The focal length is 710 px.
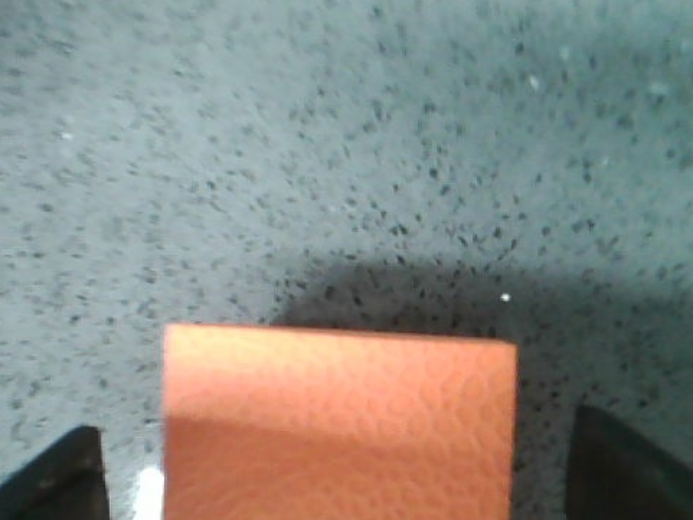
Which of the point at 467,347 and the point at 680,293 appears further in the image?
the point at 680,293

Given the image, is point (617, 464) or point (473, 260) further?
point (473, 260)

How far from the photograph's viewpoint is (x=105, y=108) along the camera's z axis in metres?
0.194

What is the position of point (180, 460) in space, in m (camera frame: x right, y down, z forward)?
(-0.028, 0.034, 0.119)

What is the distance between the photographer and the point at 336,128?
186 mm

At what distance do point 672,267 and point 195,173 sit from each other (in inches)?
4.76

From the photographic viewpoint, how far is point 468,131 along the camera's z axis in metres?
0.181

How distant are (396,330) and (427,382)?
0.208 feet

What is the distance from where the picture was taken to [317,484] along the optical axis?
0.115 m

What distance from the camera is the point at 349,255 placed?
0.596ft

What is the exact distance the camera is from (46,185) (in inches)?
7.64

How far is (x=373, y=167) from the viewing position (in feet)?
0.600

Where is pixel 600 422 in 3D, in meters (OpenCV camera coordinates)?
(0.038, 0.024, 0.108)

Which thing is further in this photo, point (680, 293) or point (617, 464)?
point (680, 293)

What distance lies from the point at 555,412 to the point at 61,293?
0.131 m

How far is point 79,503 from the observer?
0.329 ft

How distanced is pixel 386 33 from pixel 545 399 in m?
0.100

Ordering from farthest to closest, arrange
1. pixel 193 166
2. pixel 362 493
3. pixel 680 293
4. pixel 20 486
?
pixel 193 166 > pixel 680 293 > pixel 362 493 > pixel 20 486

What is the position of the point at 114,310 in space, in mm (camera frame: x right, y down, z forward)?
(-62, 14, 188)

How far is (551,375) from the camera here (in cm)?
17.1

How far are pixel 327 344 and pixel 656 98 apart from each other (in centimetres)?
11.0

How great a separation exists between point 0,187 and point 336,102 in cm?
9.6

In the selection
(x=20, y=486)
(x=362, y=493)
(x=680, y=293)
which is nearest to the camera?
(x=20, y=486)
